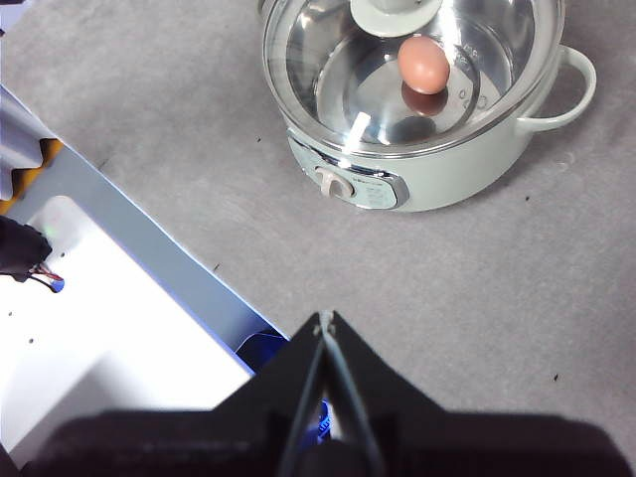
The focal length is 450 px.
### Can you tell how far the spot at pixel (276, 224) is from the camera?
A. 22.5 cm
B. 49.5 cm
B

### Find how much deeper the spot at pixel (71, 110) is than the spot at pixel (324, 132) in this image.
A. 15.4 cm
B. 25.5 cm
B

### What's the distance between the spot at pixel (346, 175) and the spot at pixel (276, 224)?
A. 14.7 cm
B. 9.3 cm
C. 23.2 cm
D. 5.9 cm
A

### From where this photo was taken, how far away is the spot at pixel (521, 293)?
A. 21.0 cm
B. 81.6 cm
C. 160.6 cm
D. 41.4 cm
D

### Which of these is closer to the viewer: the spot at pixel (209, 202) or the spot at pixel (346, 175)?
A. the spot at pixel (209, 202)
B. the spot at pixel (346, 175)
B

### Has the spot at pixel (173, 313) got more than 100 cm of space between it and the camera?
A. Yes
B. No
B

